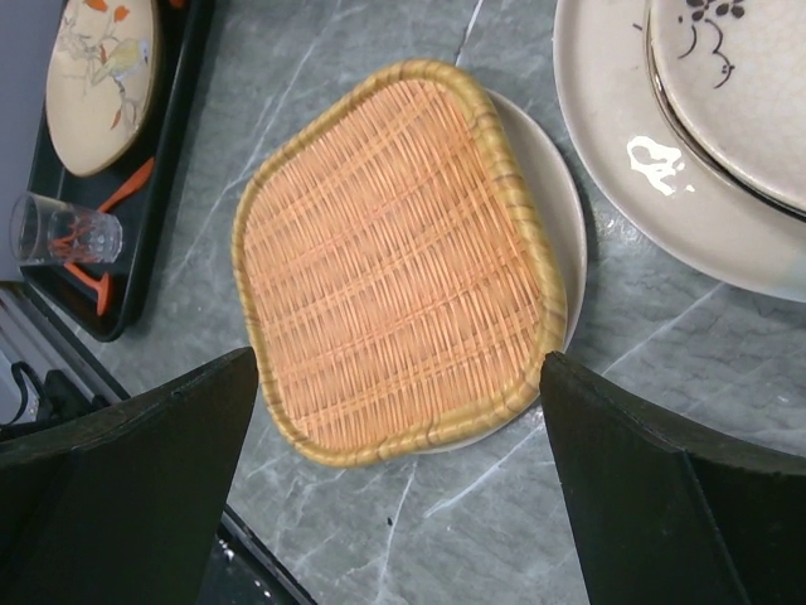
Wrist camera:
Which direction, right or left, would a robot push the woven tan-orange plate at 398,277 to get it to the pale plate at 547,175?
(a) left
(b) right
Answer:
(b)
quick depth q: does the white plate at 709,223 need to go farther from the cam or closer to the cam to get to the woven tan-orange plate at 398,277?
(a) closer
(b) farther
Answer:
(b)
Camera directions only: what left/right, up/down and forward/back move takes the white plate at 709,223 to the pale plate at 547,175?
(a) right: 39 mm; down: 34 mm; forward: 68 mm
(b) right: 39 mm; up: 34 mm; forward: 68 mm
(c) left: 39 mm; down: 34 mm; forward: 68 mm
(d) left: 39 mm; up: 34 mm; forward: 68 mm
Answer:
(d)
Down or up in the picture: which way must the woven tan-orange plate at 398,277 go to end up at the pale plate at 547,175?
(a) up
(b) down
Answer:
(a)
